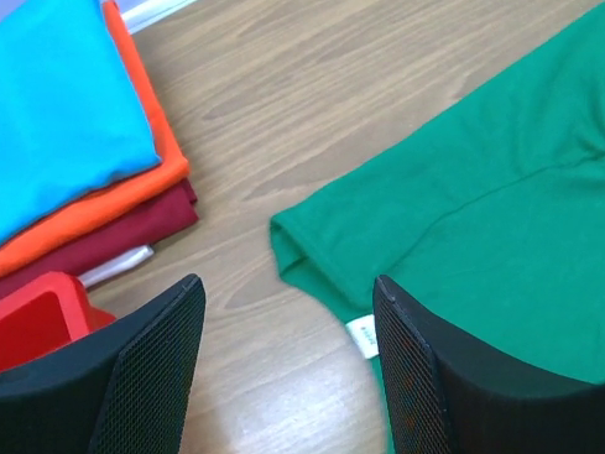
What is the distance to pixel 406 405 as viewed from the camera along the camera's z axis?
0.10 metres

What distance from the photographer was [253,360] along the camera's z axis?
352mm

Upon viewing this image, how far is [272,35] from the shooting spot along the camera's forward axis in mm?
452

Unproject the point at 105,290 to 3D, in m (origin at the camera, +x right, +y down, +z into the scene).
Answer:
(-0.162, 0.052, 0.399)

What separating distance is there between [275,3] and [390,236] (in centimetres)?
26.5

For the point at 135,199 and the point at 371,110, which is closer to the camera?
the point at 135,199

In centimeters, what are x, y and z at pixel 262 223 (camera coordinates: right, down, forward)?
(-3.2, -0.3, 38.7)

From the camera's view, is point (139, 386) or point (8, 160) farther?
point (8, 160)

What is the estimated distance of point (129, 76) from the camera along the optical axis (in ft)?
1.31

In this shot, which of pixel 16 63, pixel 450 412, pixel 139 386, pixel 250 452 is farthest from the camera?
pixel 16 63

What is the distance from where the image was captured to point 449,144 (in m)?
0.36

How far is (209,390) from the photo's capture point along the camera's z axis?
0.35 m

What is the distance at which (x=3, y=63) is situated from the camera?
1.305ft

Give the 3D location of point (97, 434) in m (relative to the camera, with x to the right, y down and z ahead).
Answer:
(-0.032, 0.032, 0.075)

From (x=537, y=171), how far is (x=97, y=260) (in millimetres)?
336

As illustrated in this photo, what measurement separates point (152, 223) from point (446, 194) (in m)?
0.22

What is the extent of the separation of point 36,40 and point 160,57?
0.372 feet

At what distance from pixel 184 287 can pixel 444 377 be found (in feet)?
0.26

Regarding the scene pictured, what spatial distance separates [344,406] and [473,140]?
0.21m

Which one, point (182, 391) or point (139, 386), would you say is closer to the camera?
point (139, 386)

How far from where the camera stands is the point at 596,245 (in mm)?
320

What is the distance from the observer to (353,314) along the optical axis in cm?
34.5

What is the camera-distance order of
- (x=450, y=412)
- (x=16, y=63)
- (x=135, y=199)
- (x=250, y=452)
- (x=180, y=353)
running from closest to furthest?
(x=450, y=412) → (x=180, y=353) → (x=250, y=452) → (x=135, y=199) → (x=16, y=63)
